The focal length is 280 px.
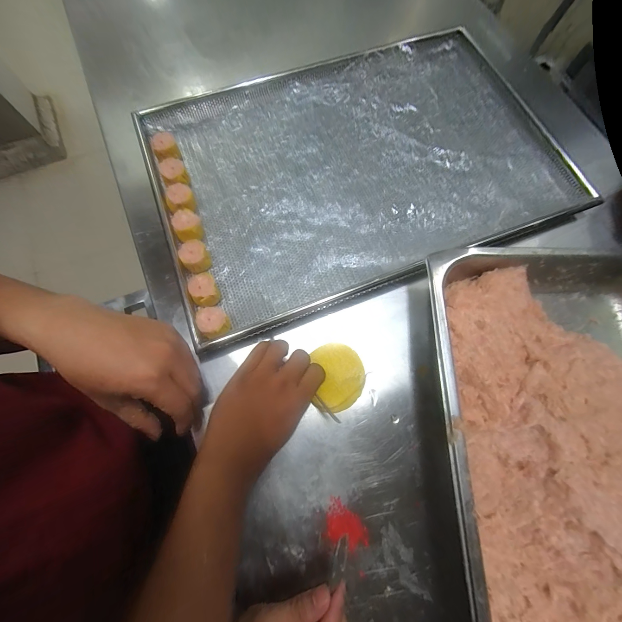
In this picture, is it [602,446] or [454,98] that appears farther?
[454,98]

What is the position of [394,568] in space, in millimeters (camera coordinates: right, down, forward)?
(90, 280, 305)

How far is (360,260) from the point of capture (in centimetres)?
39.6

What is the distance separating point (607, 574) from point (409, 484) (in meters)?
0.17

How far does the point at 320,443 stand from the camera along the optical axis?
0.35 m

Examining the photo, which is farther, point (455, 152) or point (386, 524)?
point (455, 152)

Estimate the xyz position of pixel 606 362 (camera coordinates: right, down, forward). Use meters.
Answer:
(0.321, 0.056, 0.306)

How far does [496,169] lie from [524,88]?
4.898 feet

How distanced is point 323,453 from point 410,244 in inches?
12.01

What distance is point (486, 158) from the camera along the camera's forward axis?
455 millimetres

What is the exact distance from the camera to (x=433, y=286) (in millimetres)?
326

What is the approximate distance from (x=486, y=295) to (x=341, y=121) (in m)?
0.37

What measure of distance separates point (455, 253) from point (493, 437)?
21.9cm

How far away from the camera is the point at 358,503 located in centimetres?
32.1

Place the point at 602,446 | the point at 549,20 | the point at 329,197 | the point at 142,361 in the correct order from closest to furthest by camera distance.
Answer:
the point at 142,361, the point at 602,446, the point at 329,197, the point at 549,20

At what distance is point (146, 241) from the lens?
0.42 meters

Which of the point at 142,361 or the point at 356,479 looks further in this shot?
the point at 356,479

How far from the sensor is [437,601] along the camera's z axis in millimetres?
293

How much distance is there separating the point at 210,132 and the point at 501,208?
478 millimetres

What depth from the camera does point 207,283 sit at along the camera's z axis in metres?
0.36

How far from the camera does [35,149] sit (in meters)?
1.37

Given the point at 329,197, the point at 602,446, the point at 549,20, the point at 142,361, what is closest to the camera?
the point at 142,361

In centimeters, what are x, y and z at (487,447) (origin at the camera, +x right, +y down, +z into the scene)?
(20.2, 15.6, 32.2)
